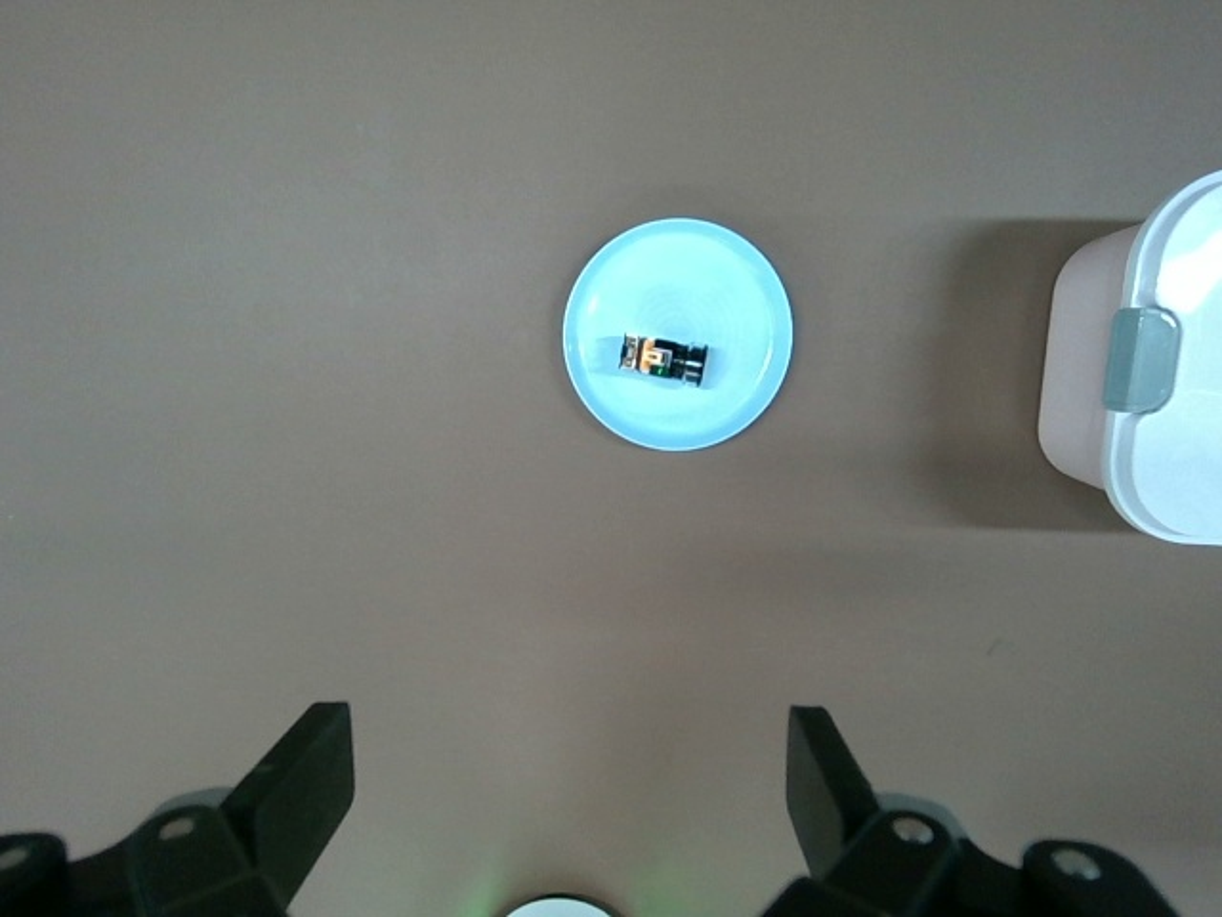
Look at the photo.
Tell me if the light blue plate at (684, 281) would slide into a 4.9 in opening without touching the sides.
no
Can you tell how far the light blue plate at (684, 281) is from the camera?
The estimated depth of the light blue plate at (684, 281) from the camera is 23.8 in.
